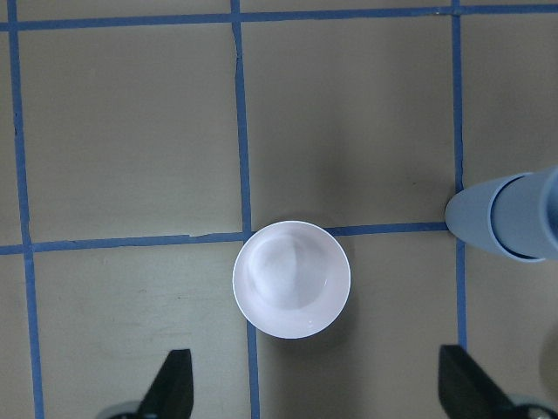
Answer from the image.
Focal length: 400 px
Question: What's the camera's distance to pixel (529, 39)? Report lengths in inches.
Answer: 17.7

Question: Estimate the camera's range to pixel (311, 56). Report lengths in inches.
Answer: 17.5

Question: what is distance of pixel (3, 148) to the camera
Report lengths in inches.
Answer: 17.1

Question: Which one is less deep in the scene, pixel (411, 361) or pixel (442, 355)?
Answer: pixel (442, 355)

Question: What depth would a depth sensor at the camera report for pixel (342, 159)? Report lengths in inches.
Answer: 17.7

